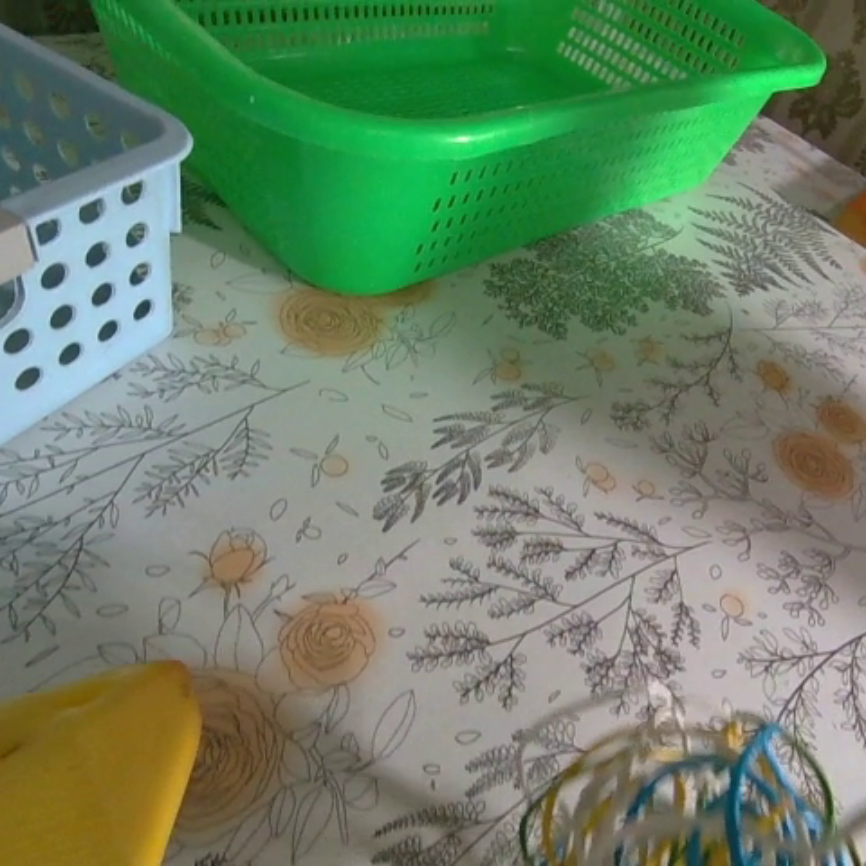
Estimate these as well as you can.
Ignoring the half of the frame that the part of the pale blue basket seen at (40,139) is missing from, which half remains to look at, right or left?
Left

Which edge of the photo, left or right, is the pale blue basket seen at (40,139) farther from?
Right

